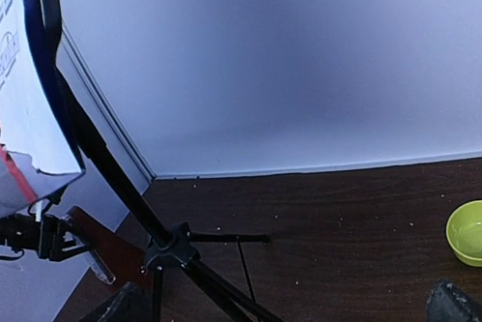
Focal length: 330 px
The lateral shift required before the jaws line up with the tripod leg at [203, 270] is 84 mm left.
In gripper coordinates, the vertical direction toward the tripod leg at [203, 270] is down.
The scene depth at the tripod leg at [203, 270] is 310 mm.
